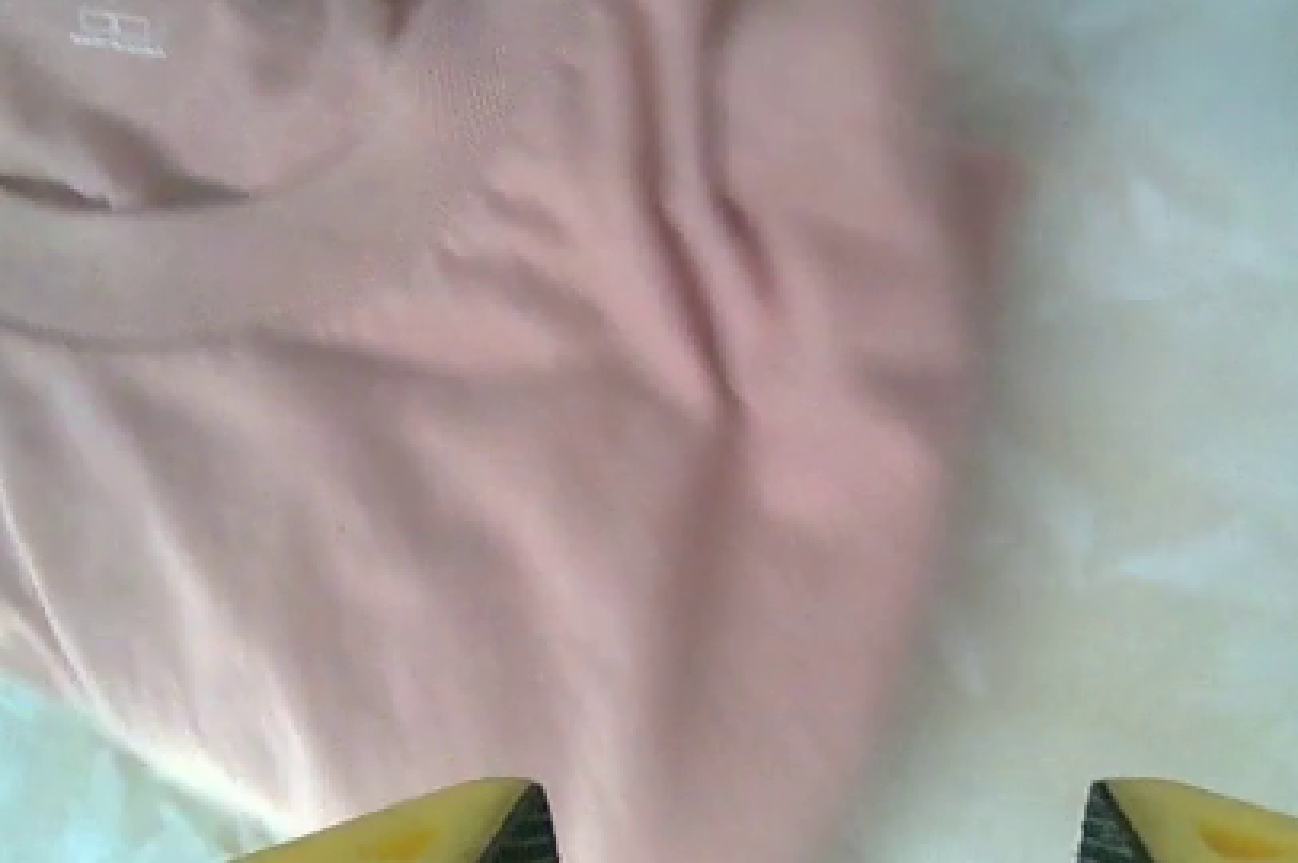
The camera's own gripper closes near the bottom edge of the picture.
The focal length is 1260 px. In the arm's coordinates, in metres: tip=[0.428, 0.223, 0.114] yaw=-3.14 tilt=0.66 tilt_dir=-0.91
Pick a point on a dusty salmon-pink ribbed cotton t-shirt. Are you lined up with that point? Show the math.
Dusty salmon-pink ribbed cotton t-shirt: at (382, 343)
Where the gripper would land if it went straight down: (1110, 642)
Offset right in the picture ≈ -0.110 m
Offset up in the picture ≈ 0.046 m
Picture right, in the arm's axes = (cos(yaw), sin(yaw)) = (cos(-3.14), sin(-3.14)) = (-1.000, -0.002)
Picture up, in the arm's axes = (-sin(yaw), cos(yaw)) = (0.002, -1.000)
Move = offset right × picture right + offset up × picture up = -0.110 × (-1.000, -0.002) + 0.046 × (0.002, -1.000) = (0.110, -0.046) m
Goal = tip + move = (0.428, 0.223) + (0.110, -0.046) = (0.538, 0.177) m
Distance to move = √(0.110² + (-0.046)²) = 0.119 m
Lined up (within 0.02 m)? 0.119 ≥ 0.02, so no
